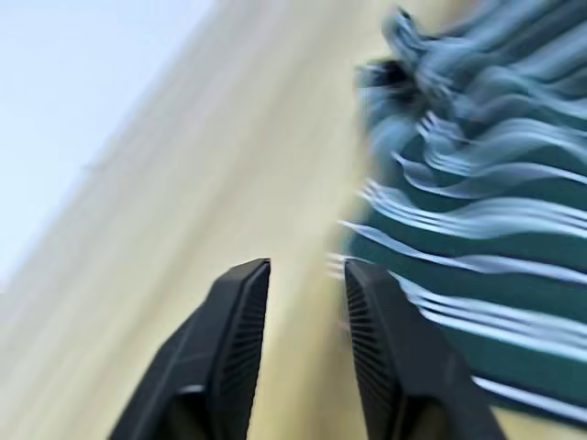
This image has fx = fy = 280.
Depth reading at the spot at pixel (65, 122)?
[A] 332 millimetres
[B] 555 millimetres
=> B
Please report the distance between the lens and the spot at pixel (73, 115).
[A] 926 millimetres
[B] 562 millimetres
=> B
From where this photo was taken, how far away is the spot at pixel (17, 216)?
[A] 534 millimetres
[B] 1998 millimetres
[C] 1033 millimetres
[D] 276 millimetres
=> A
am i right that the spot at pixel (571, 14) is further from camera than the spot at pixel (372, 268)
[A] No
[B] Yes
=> B
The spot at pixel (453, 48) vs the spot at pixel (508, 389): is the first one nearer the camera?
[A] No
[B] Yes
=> A
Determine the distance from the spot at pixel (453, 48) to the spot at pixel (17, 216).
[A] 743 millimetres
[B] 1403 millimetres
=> A
